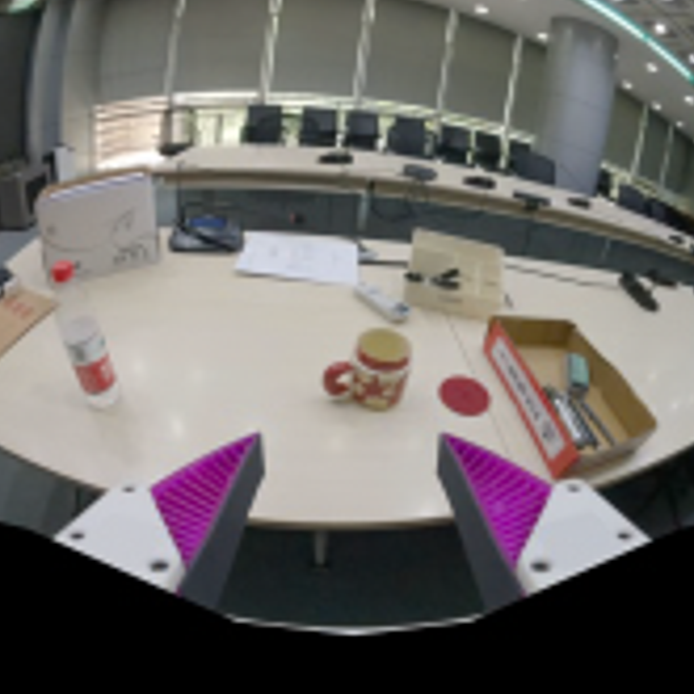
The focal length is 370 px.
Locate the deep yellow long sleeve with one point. I can't find the deep yellow long sleeve in this picture.
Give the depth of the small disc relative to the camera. I'd estimate 59 centimeters.
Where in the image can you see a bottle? <86, 347>
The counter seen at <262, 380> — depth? The depth is 57 centimeters.
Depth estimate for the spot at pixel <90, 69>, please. 294 centimeters from the camera.
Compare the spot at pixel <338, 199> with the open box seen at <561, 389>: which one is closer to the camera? The open box seen at <561, 389> sits closer.
